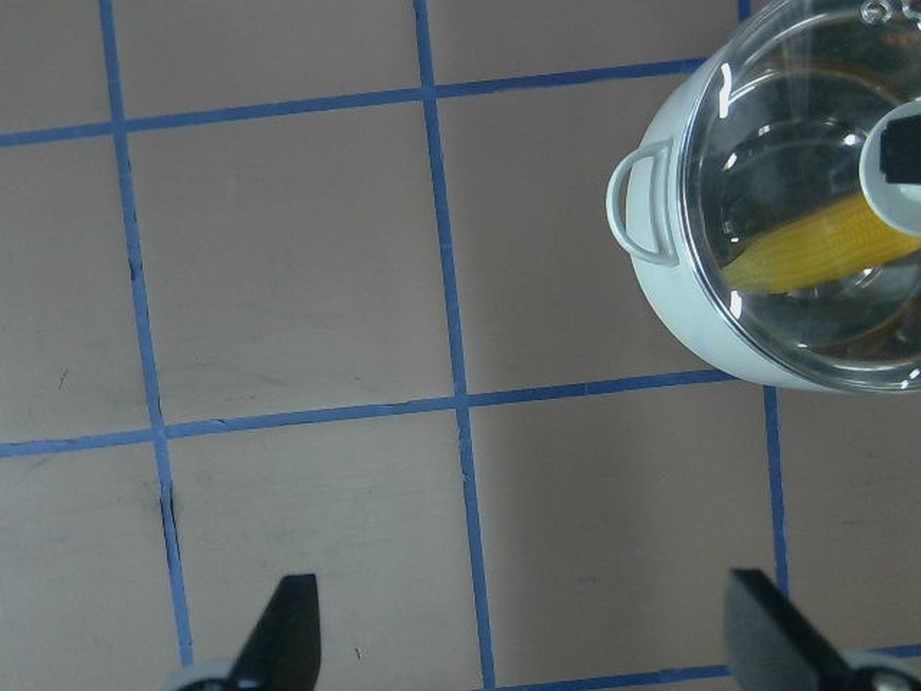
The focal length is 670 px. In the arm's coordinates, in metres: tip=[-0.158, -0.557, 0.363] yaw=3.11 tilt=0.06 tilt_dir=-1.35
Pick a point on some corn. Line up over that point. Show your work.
Corn: at (839, 241)
Going straight down, the gripper lands at: (487, 400)
Offset right in the image ≈ 0.216 m
Offset up in the image ≈ 0.111 m
Image right, in the arm's axes = (cos(yaw), sin(yaw)) = (cos(3.11), sin(3.11)) = (-1.000, 0.032)
Image up, in the arm's axes = (-sin(yaw), cos(yaw)) = (-0.032, -1.000)
Move = offset right × image right + offset up × image up = 0.216 × (-1.000, 0.032) + 0.111 × (-0.032, -1.000) = (-0.220, -0.104) m
Target = tip + move = (-0.158, -0.557) + (-0.220, -0.104) = (-0.378, -0.661) m
Length of the move = √((-0.220)² + (-0.104)²) = 0.243 m
Lined up before the move (within 0.02 m)? 0.243 ≥ 0.02, so no
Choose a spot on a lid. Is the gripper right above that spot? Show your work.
Lid: at (787, 265)
Going straight down, the gripper lands at: (487, 400)
Offset right in the image ≈ 0.186 m
Offset up in the image ≈ 0.096 m
Image right, in the arm's axes = (cos(yaw), sin(yaw)) = (cos(3.11), sin(3.11)) = (-1.000, 0.032)
Image up, in the arm's axes = (-sin(yaw), cos(yaw)) = (-0.032, -1.000)
Move = offset right × image right + offset up × image up = 0.186 × (-1.000, 0.032) + 0.096 × (-0.032, -1.000) = (-0.189, -0.090) m
Target = tip + move = (-0.158, -0.557) + (-0.189, -0.090) = (-0.347, -0.647) m
Length of the move = √((-0.189)² + (-0.090)²) = 0.209 m
Lined up (within 0.02 m)? 0.209 ≥ 0.02, so no
